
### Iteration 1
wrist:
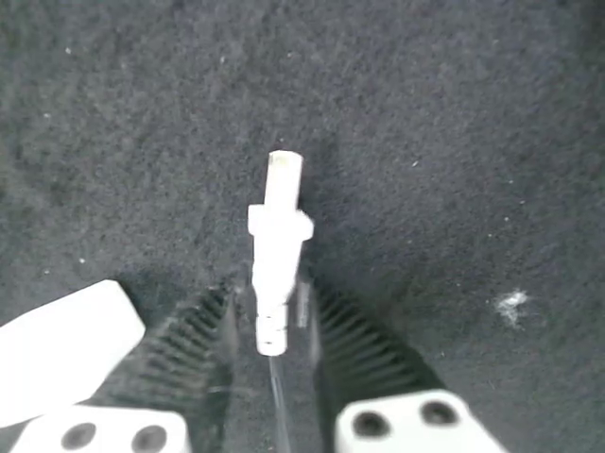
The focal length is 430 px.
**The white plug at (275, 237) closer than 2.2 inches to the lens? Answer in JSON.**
{"estimate": false}

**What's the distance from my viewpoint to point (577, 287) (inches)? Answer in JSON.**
{"estimate_in": 5.1}

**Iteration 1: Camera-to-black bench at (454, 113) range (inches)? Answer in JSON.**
{"estimate_in": 4.3}

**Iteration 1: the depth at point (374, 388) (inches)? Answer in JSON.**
{"estimate_in": 3.3}


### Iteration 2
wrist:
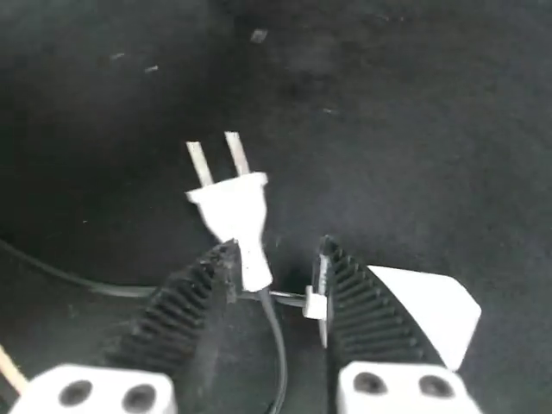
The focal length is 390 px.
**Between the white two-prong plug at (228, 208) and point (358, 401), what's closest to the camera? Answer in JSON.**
{"estimate": "point (358, 401)"}

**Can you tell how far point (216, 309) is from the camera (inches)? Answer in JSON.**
{"estimate_in": 4.2}

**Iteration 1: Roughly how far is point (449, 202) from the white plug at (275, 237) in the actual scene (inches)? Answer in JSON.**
{"estimate_in": 1.9}

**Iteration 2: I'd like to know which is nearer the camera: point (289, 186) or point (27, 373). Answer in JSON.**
{"estimate": "point (289, 186)"}


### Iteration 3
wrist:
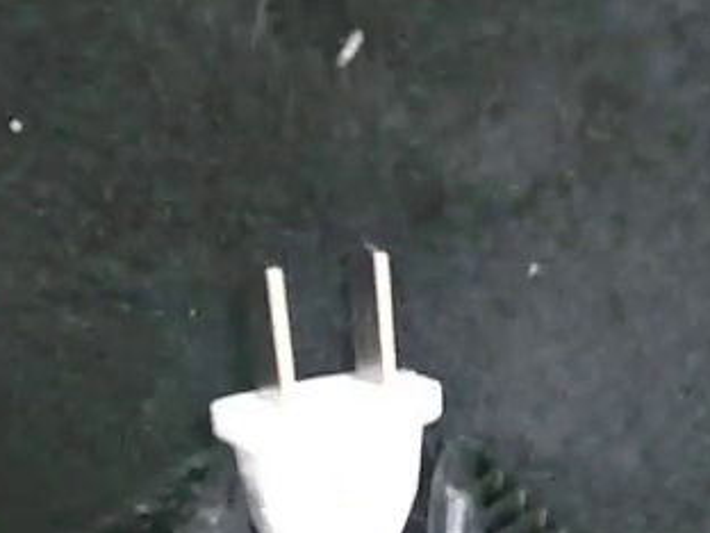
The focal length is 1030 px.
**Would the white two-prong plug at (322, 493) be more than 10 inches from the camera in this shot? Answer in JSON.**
{"estimate": false}

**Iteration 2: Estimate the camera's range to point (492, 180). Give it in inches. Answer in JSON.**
{"estimate_in": 5.5}


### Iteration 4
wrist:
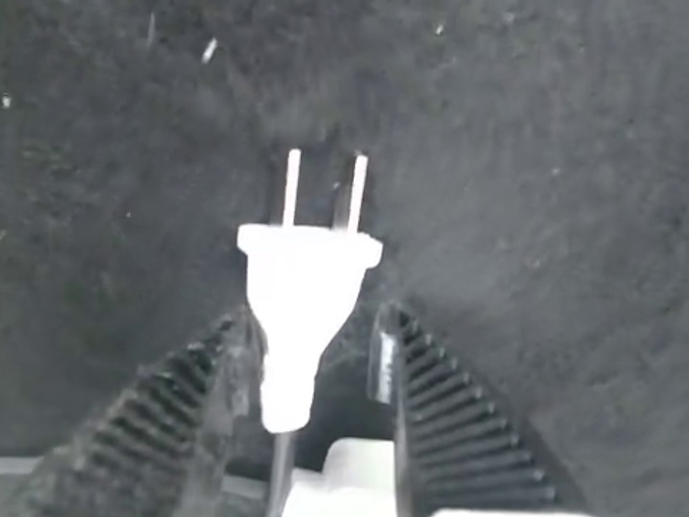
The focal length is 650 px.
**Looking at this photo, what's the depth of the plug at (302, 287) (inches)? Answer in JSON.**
{"estimate_in": 4.4}

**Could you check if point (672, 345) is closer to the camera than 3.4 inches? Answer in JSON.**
{"estimate": false}

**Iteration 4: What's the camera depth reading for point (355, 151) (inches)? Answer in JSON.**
{"estimate_in": 4.6}

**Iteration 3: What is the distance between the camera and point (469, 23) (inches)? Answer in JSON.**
{"estimate_in": 4.3}

